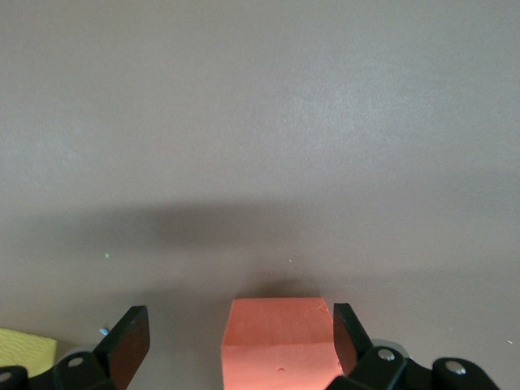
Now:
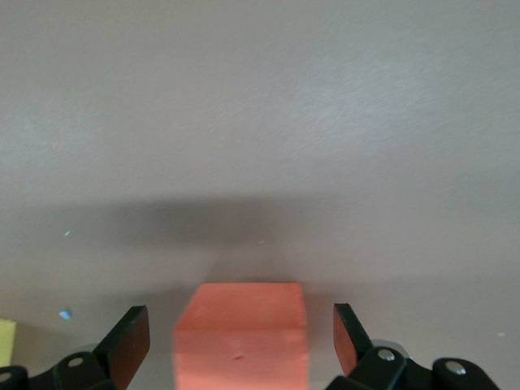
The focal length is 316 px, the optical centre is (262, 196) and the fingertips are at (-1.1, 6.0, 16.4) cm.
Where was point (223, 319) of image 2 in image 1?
[261, 334]
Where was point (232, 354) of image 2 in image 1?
[274, 366]
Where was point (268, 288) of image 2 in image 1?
[297, 302]
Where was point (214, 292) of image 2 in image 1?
[249, 308]
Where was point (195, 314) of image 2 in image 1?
[235, 329]
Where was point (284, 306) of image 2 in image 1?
[314, 320]
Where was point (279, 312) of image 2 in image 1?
[311, 325]
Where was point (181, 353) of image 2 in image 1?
[228, 366]
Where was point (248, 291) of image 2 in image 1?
[277, 305]
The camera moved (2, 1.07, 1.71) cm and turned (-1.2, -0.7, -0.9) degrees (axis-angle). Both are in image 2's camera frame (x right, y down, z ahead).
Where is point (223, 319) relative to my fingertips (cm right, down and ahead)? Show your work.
Same point in image 1: (261, 334)
Lens distortion: small
With the camera's turn undone = (261, 334) rotated by (1.2, 0.7, 0.9) degrees = (263, 326)
Parallax in x = 263 - 223 = 40 px
Pixels from centre = 263 - 262 = 1 px
Depth = (focal length * move right - pixels from centre * move ahead) / parallax = (316 * 2 - 1 * 1.71) / 40 = (632 - 1.71) / 40 = 630.29 / 40 = 15.8 cm
Right of the camera = (x - centre x) * depth / focal length = (223 - 262) * 15.8 / 316 = -2.0 cm
Down from the camera = (y - centre y) * depth / focal length = (319 - 196) * 15.8 / 316 = 6.2 cm
From the fingertips = (right, down, depth) - fingertips = (-2.0, 6.2, 15.8) - (-1.1, 6.0, 16.4) = (-0.9, 0.2, -0.6) cm
Between the fingers? yes
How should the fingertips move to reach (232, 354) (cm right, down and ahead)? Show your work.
Same point in image 1: (274, 366)
Lens distortion: small
With the camera's turn undone = (274, 366) rotated by (1.2, 0.7, 0.9) degrees = (275, 358)
Parallax in x = 275 - 232 = 43 px
Pixels from centre = 275 - 262 = 13 px
Depth = (focal length * move right - pixels from centre * move ahead) / parallax = (316 * 2 - 13 * 1.71) / 43 = (632 - 22.23) / 43 = 609.77 / 43 = 14.2 cm
Right of the camera = (x - centre x) * depth / focal length = (232 - 262) * 14.2 / 316 = -1.3 cm
Down from the camera = (y - centre y) * depth / focal length = (354 - 196) * 14.2 / 316 = 7.1 cm
From the fingertips = (right, down, depth) - fingertips = (-1.3, 7.1, 14.2) - (-1.1, 6.0, 16.4) = (-0.2, 1.1, -2.2) cm
Between the fingers? yes
